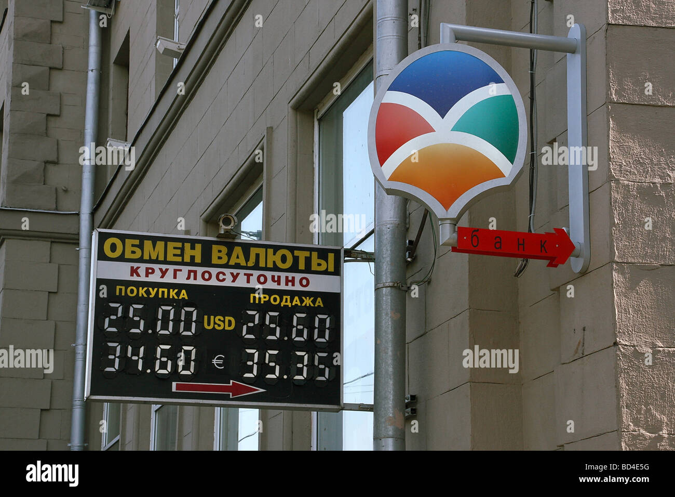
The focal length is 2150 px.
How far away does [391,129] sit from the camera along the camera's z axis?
34.6 feet

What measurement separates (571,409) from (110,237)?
14.1 feet

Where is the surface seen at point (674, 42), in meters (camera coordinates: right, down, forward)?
(1.71, -1.04, 10.89)

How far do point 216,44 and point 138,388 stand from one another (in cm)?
1020

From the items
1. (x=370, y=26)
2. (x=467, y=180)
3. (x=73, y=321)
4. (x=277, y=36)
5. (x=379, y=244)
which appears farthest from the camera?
(x=73, y=321)

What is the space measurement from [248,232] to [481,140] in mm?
11213

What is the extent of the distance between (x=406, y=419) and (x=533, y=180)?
2212 millimetres

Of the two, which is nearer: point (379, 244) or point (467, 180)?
point (467, 180)

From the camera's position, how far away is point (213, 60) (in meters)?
23.6

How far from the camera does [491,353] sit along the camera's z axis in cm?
1182

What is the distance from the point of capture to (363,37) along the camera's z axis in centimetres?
1659

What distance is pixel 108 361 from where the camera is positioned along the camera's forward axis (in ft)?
44.4

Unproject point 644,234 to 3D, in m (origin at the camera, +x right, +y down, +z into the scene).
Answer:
(1.45, -0.07, 10.20)

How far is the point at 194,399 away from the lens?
13.4 m

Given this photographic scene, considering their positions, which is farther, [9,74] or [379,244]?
[9,74]

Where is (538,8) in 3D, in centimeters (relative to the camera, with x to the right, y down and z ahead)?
(114, -136, 1216)

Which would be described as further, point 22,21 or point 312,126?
point 22,21

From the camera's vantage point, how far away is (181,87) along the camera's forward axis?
25.3m

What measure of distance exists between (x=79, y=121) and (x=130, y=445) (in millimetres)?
11173

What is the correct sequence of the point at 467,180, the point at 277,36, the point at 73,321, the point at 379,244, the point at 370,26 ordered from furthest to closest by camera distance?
the point at 73,321
the point at 277,36
the point at 370,26
the point at 379,244
the point at 467,180

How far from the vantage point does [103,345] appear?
1371 centimetres

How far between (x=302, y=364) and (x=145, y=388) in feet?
3.60

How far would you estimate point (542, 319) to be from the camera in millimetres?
11453
